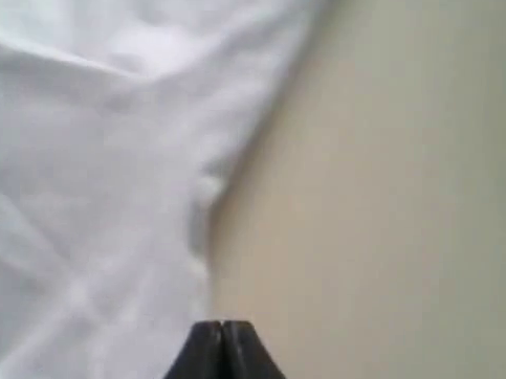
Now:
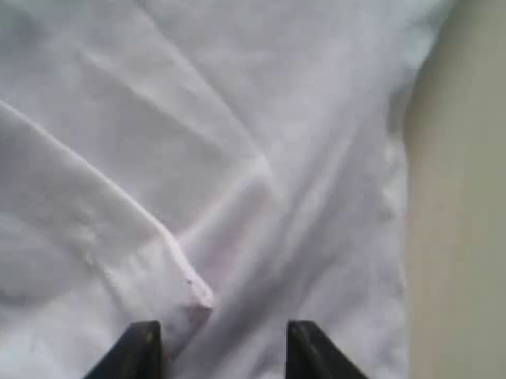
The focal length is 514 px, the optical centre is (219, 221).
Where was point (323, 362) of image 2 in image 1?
on the gripper
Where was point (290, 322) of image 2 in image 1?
on the gripper
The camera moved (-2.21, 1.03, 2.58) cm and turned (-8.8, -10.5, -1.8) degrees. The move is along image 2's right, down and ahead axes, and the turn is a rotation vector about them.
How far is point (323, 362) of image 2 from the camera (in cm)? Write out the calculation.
Same point in image 1: it moves with the camera, so can't triangulate
Estimated depth ≈ 9.5 cm
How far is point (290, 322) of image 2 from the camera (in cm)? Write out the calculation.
Same point in image 1: it moves with the camera, so can't triangulate
Estimated depth ≈ 11.7 cm
